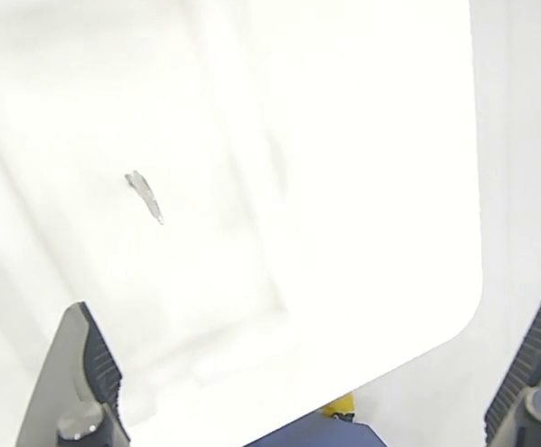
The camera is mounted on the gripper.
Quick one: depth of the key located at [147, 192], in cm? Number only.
28.8
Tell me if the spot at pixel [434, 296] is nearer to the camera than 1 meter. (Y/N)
Y
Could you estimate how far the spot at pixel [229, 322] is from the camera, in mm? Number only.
328
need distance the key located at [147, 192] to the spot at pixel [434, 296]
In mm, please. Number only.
290
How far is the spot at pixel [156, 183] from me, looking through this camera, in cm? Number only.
29.1
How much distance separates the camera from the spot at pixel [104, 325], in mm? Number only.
292
